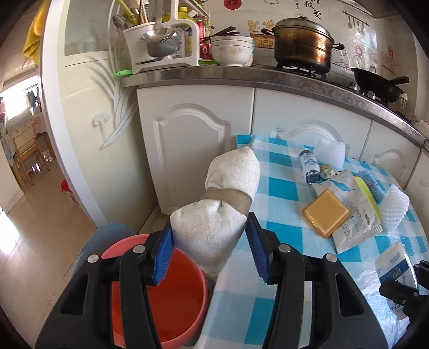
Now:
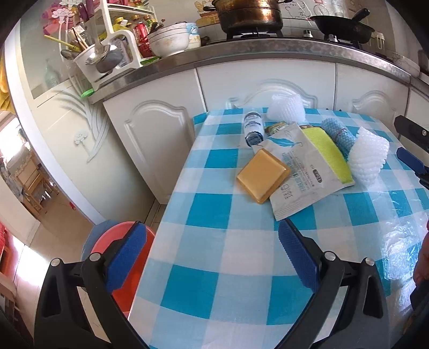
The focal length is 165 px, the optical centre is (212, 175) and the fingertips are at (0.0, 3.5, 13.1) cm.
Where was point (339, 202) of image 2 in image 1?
[372, 241]
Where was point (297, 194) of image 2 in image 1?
[354, 233]
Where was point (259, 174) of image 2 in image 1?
[326, 212]
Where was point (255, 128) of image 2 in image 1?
[315, 167]
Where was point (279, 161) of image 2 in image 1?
[342, 203]
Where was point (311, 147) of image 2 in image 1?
[363, 195]
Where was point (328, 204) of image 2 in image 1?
[367, 242]
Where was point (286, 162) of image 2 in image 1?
[345, 205]
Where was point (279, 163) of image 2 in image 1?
[343, 205]
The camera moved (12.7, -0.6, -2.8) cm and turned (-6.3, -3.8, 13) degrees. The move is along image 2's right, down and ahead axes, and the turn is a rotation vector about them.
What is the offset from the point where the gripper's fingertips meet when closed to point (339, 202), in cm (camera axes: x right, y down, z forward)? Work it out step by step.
Match in image 1: (372, 241)
Lens distortion: too large to triangulate
Estimated depth ~ 17.9 cm
Right of the camera ~ 17.9 cm
Down from the camera ~ 3.8 cm
Offset = (right, down, depth) - fingertips = (17.9, 3.8, 17.9) - (0.0, 3.5, 13.1) = (17.9, 0.3, 4.8) cm
Between the fingers? no
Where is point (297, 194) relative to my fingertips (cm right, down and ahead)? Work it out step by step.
Match in image 1: (354, 233)
Lens distortion: too large to triangulate
Estimated depth ~ 18.3 cm
Right of the camera ~ 10.5 cm
Down from the camera ~ 2.3 cm
Offset = (right, down, depth) - fingertips = (10.5, 2.3, 18.3) - (0.0, 3.5, 13.1) = (10.5, -1.2, 5.2) cm
Between the fingers? no
